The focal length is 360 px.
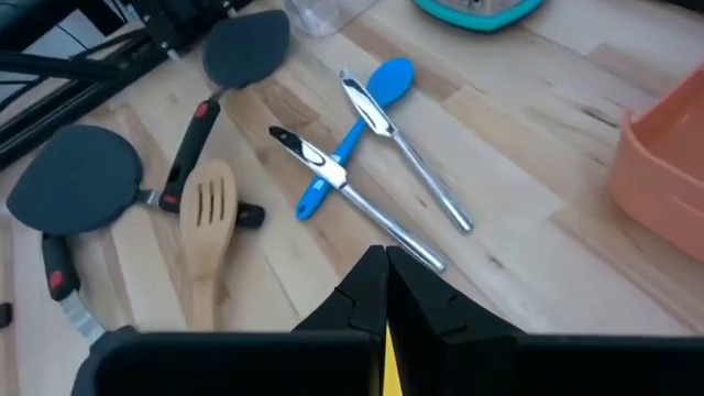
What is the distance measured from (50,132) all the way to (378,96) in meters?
0.489

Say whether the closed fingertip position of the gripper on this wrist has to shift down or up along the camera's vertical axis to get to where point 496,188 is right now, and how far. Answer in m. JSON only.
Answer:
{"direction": "up", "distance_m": 0.028}

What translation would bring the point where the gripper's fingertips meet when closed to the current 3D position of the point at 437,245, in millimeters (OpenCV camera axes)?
(56, 18, 176)

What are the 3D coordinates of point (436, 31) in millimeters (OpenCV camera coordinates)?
(94, -191, 404)

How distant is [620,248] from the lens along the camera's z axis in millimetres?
248

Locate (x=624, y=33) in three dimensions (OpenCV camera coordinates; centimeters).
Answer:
(25.5, -15.6, 33.4)

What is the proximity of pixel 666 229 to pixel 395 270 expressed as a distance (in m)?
0.235

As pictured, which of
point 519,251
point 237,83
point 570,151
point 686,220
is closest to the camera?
point 686,220

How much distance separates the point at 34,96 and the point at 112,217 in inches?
13.46

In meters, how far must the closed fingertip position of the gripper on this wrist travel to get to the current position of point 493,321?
0.050

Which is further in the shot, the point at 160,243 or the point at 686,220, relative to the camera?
the point at 160,243

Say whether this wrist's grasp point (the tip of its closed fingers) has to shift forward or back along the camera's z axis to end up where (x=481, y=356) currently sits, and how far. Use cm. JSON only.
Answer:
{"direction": "back", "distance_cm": 6.7}

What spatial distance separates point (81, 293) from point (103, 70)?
323mm

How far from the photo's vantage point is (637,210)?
9.23 inches

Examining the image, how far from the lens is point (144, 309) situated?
330 mm

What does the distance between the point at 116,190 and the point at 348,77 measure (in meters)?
0.288

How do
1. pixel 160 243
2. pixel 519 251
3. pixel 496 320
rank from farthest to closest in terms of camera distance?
pixel 160 243, pixel 519 251, pixel 496 320

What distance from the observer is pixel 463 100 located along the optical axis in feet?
1.138

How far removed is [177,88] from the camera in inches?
19.31

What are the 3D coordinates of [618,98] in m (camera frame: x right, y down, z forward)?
(0.227, -0.087, 0.303)

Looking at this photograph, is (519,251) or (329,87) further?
(329,87)

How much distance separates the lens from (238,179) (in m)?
0.377

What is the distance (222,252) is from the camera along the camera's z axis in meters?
0.313

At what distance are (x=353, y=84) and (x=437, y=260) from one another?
20.8cm

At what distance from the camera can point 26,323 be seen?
35.9 cm

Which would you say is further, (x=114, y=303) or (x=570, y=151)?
(x=114, y=303)

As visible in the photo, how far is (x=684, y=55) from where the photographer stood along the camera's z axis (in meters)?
0.305
